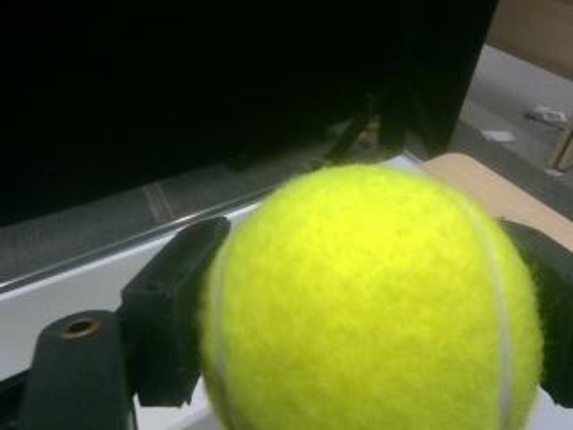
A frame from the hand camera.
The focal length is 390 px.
Which is nearest the camera out of the point at (507, 113) and the ball at (373, 300)?
Pretty sure it's the ball at (373, 300).

Which lies at the greater depth: the point at (92, 253) or the point at (523, 215)?
My answer is the point at (92, 253).

So how far away from us is the point at (328, 158) in this picture?
Close to 141.3 cm.

Which one is less deep in the scene, the point at (566, 38) or the point at (76, 110)?
The closer one is the point at (76, 110).

how far away is the ball at (373, 300) from the point at (566, 38)
About 164.4 cm, straight-line.

What depth does the camera see the point at (430, 92) at?
Roughly 121.7 cm from the viewpoint.

How far does the point at (523, 215) sit from the point at (430, 92)?
95.8 cm

Please determine how far apart the point at (507, 113) and the point at (328, 158) are.
Roughly 98.6 cm in a straight line.

